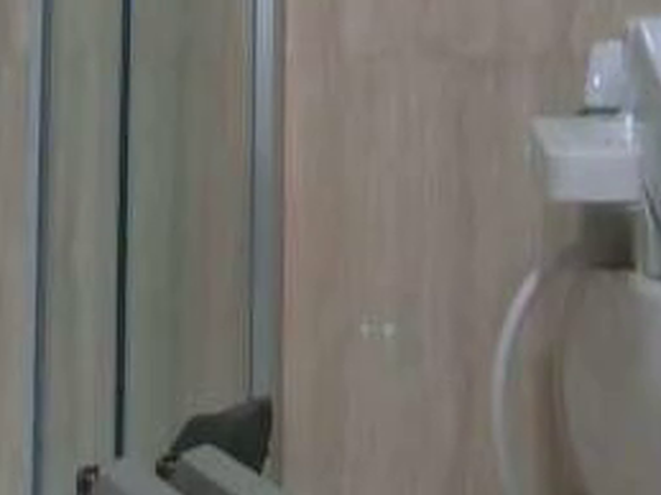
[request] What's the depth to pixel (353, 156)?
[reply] 106.9 cm
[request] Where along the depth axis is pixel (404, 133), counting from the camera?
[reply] 105.7 cm
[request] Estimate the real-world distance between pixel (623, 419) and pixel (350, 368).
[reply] 48.2 cm
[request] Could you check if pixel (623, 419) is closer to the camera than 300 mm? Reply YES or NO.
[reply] NO
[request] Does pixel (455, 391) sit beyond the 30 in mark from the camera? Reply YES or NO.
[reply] YES
